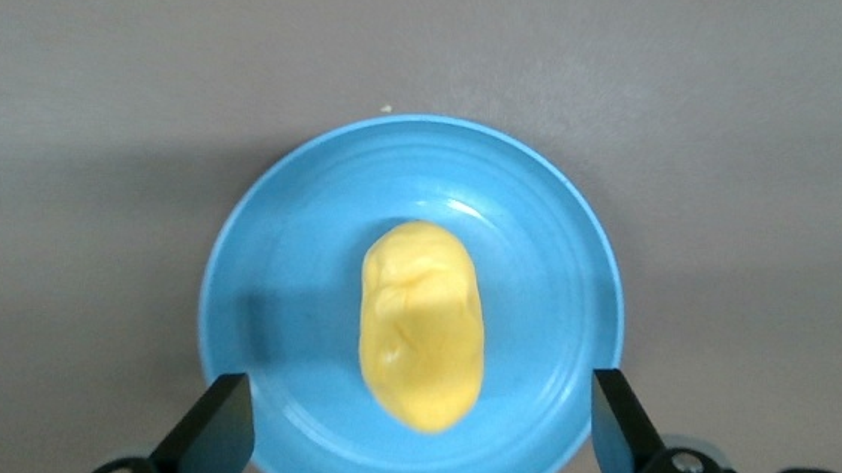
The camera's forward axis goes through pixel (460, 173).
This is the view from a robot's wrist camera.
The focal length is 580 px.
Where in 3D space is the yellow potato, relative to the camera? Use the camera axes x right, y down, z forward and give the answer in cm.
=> [-1.6, 5.8, 23.5]
